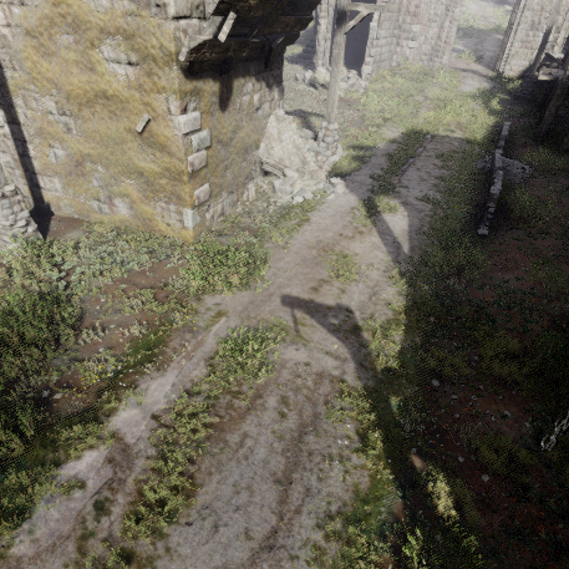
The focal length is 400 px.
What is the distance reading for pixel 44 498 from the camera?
5.11 meters

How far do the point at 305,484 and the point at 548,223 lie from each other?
10994 millimetres

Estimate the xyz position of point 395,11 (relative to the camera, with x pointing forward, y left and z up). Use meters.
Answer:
(25.23, -6.77, 16.43)

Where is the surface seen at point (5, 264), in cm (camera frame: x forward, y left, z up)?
(1027, 701, 46)

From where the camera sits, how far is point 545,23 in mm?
23924

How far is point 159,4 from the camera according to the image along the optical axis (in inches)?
308

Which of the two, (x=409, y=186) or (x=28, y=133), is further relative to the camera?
(x=409, y=186)

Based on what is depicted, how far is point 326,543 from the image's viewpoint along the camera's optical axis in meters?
4.76

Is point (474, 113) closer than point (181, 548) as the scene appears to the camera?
No

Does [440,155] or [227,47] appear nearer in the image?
[227,47]

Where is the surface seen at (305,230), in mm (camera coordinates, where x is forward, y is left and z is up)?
(10880, -587, 1409)

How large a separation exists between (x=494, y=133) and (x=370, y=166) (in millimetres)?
7551

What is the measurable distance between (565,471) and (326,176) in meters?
10.4

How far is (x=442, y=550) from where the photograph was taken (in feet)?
14.7

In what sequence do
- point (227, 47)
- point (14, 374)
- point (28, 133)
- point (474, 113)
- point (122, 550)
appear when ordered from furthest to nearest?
point (474, 113), point (28, 133), point (227, 47), point (14, 374), point (122, 550)

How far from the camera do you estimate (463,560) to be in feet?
14.6

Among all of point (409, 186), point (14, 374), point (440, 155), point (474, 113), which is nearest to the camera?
point (14, 374)

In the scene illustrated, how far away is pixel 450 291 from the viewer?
917 centimetres

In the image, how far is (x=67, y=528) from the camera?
4.80m

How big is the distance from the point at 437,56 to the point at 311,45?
959 centimetres

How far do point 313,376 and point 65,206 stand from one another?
893 centimetres

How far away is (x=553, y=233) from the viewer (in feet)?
37.5

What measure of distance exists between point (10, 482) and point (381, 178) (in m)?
12.7
